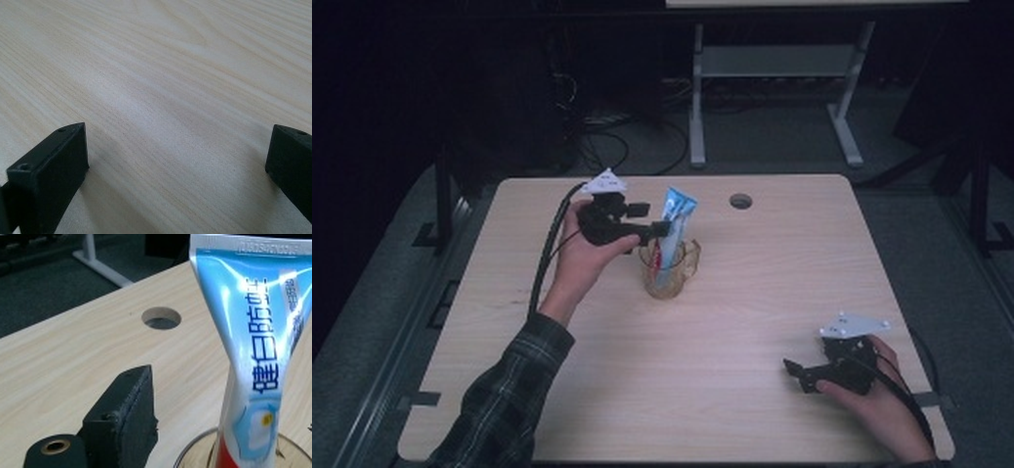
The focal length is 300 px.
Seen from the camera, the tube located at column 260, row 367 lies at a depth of 10.2 cm.
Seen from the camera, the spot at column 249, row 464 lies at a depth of 11.2 cm.
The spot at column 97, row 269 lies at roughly 176.7 cm from the camera.
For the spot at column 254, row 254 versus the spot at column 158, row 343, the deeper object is the spot at column 158, row 343.
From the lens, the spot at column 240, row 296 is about 10.6 cm away.
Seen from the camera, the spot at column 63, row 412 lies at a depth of 28.6 cm.
